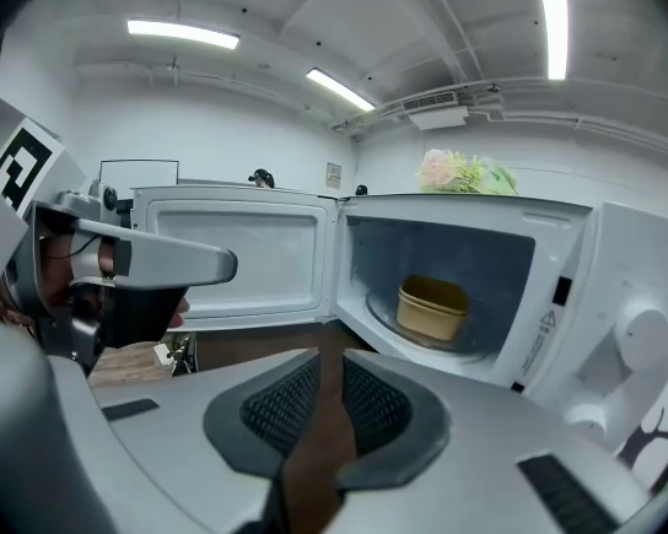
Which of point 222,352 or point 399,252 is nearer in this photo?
point 222,352

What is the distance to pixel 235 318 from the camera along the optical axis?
304mm

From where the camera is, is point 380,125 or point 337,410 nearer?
point 337,410

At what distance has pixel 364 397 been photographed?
0.276 ft

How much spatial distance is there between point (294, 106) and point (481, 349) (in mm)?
4166

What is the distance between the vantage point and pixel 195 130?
2.055 meters

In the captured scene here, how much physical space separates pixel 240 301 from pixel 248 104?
12.342 feet

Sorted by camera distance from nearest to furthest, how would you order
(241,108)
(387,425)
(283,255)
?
(387,425) < (283,255) < (241,108)

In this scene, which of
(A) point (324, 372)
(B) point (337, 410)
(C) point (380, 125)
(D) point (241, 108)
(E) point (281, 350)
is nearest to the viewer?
(B) point (337, 410)

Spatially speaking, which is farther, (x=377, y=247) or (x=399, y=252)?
(x=399, y=252)

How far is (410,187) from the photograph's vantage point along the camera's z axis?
347.3 centimetres

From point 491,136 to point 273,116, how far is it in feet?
12.639

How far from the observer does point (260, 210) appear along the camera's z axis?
276mm

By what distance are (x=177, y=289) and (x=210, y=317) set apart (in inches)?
8.99

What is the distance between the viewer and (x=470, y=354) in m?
0.233

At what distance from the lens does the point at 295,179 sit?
3.326 m

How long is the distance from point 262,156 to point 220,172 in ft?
2.561

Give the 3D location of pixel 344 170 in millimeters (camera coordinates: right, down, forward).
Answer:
(243, -2290, 4050)

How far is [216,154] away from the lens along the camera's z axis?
7.761ft

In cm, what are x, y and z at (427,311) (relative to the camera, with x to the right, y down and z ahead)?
(13.9, 6.6, 25.4)

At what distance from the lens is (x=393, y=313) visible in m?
0.342

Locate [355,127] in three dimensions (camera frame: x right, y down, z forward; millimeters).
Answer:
(464, -3055, 3434)

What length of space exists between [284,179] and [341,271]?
3395mm
